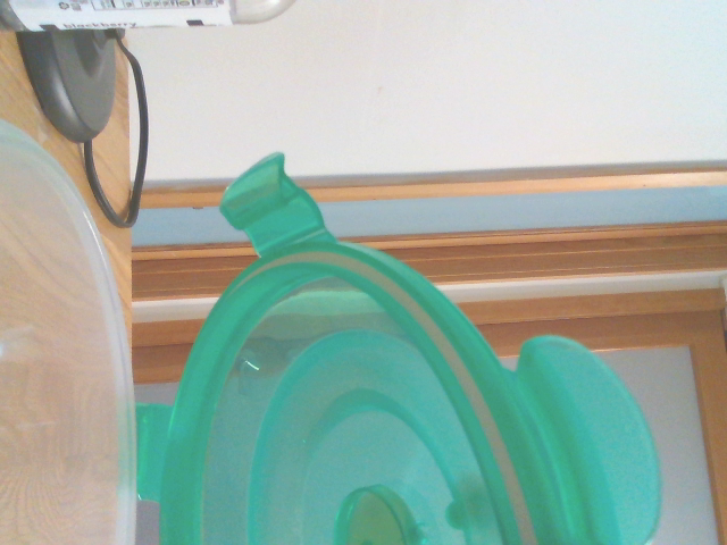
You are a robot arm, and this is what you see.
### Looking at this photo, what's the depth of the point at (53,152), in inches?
approximately 15.9in

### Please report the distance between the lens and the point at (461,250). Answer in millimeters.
approximately 1665mm

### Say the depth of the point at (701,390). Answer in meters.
approximately 1.858m

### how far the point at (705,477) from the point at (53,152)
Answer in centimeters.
approximately 193.6cm

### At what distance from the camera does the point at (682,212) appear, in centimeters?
approximately 155.1cm

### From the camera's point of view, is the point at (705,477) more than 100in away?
no

